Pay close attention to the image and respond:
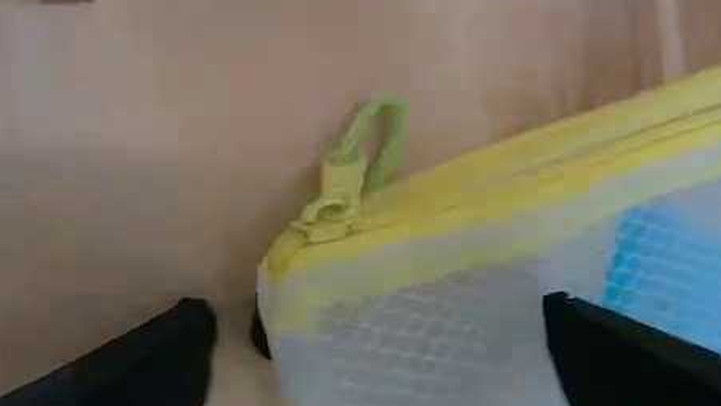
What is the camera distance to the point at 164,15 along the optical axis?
90mm

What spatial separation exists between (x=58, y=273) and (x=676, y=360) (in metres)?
0.097

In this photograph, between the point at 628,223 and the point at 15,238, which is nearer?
the point at 15,238

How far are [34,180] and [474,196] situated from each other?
0.079 m

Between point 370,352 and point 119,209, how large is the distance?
54 millimetres

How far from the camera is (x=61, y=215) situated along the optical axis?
8.3 centimetres

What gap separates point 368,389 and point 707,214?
0.088 metres

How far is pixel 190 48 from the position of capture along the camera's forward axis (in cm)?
9.3

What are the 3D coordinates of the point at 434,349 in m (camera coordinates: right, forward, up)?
(0.015, 0.107, -0.030)

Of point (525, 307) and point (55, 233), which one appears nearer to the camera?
point (55, 233)

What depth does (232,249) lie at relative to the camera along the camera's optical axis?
0.097 metres

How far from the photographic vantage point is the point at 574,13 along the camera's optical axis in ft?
0.461

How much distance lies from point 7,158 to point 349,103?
6.2cm

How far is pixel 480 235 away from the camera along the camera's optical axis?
4.06 inches

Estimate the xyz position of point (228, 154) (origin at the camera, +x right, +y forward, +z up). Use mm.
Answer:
(-25, 97, 9)

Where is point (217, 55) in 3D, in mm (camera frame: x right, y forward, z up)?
(-26, 95, 27)

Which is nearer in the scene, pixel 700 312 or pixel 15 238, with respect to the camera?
pixel 15 238

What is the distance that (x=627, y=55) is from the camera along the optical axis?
15.2 cm

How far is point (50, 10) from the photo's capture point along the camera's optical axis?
8.2 centimetres

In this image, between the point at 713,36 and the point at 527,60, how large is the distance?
0.083 m

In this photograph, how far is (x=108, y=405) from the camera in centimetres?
6.3
